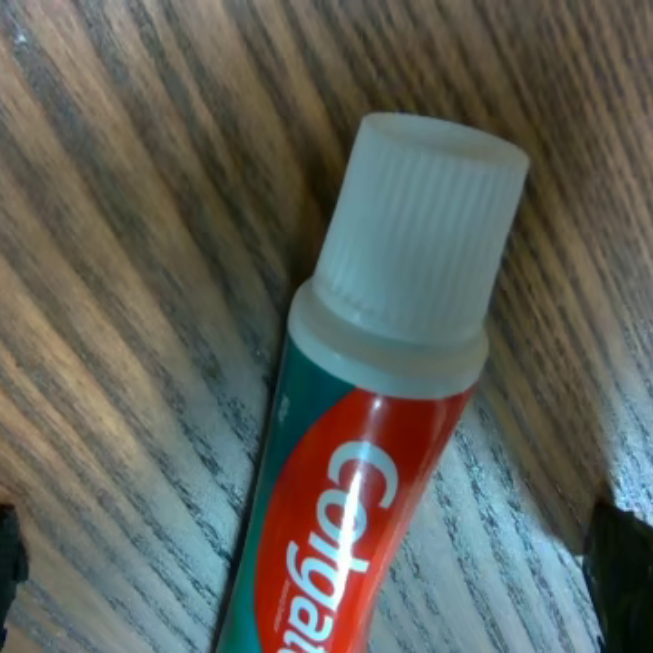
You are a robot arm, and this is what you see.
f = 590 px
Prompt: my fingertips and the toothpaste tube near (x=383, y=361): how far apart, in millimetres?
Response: 51 mm from the fingertips.

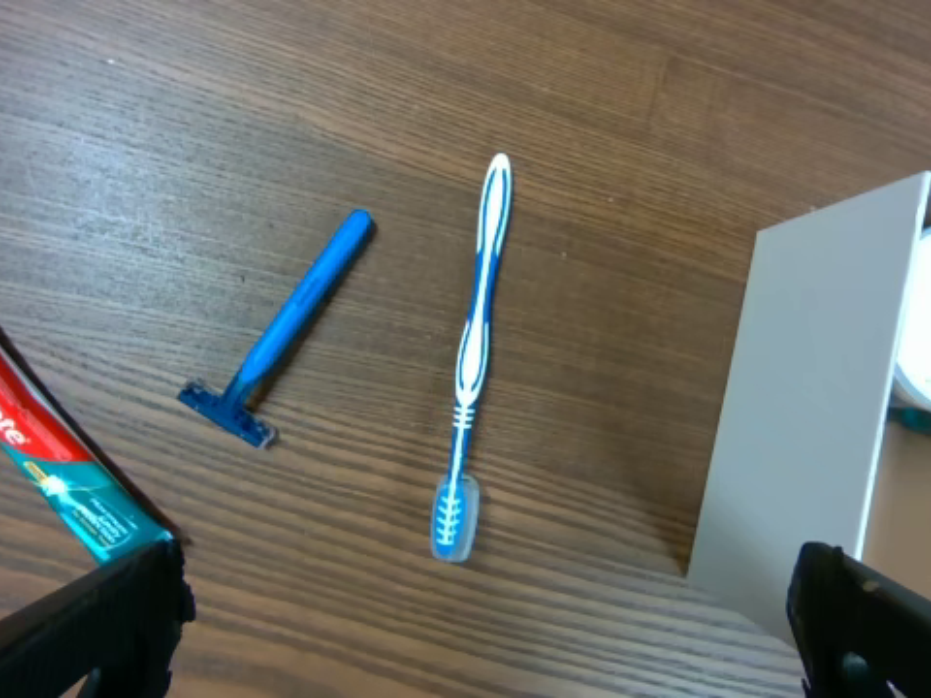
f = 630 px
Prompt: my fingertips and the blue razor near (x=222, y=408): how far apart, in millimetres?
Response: 202 mm from the fingertips.

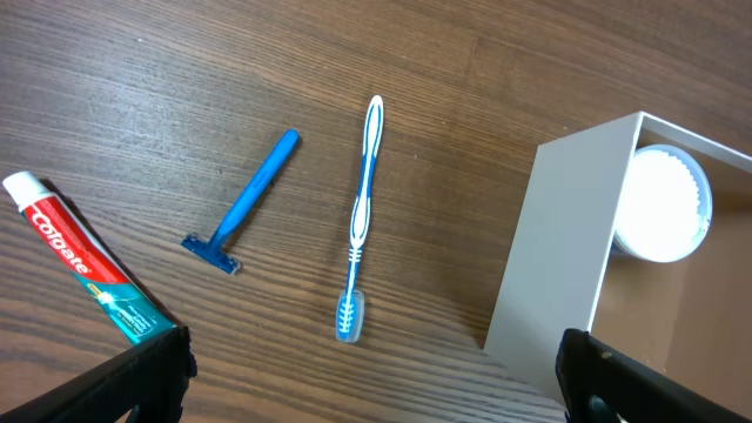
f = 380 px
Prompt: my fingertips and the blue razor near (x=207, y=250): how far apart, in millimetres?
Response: 205 mm from the fingertips.

